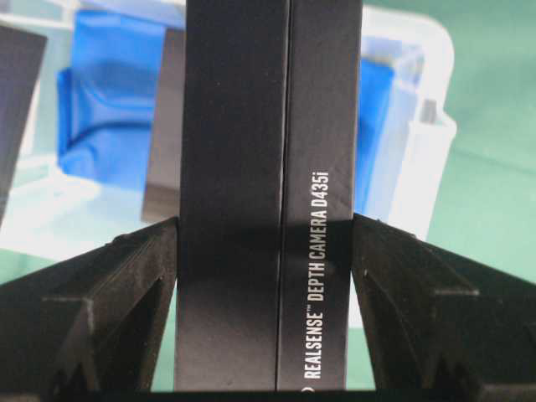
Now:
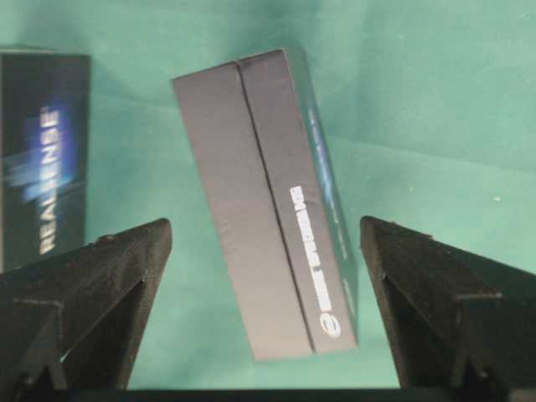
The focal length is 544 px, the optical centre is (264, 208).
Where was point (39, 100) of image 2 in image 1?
hidden
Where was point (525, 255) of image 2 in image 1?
out of view
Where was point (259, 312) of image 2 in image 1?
out of view
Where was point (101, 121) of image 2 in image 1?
hidden
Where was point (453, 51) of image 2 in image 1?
hidden
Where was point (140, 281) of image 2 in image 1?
on the gripper
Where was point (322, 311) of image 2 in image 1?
out of view
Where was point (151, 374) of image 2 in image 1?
out of view
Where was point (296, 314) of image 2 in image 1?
out of view
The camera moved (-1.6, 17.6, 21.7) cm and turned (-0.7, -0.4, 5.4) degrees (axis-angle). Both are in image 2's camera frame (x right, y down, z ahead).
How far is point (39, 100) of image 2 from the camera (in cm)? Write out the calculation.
In image 1: hidden, so can't triangulate
Depth ≈ 28.0 cm
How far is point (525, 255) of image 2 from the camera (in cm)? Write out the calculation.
In image 1: out of view, so can't triangulate
Depth ≈ 32.3 cm
